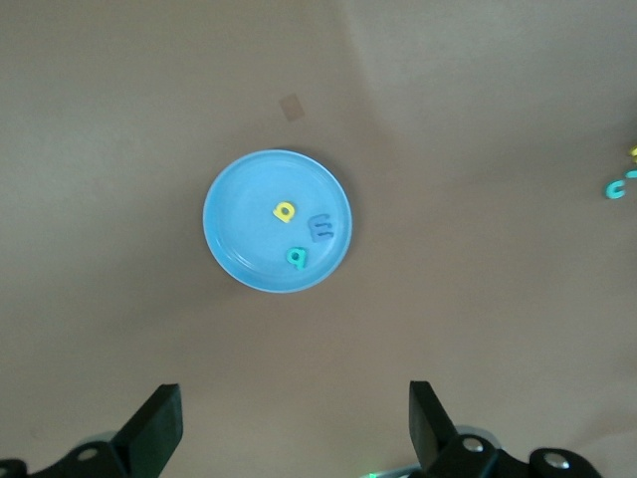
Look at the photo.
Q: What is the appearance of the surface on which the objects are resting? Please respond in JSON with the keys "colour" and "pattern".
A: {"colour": "beige", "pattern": "mostly plain"}
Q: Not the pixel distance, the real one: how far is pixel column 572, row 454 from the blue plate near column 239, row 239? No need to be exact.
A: 48 cm
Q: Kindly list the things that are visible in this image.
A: Blue plate, coloured letter-shaped pieces, black gripper fingers
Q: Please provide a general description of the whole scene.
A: A round blue plate holding three small, letter-shaped pieces in yellow, blue and teal rests on a plain beige surface. A few more small coloured pieces are partly visible at the right edge. Black gripper fingers extend into the view from the bottom.
